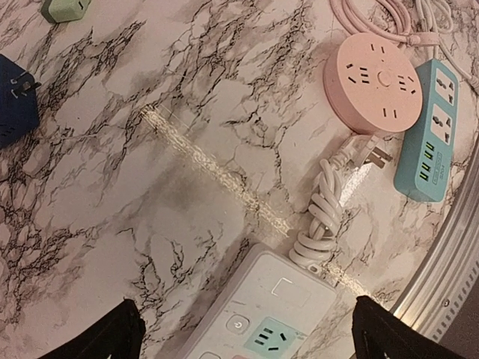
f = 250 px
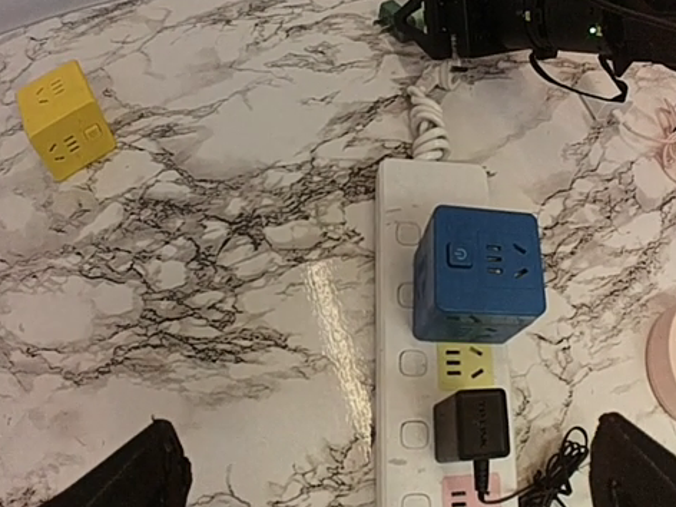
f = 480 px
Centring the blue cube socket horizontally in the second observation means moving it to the left.
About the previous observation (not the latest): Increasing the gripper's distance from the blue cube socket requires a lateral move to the left.
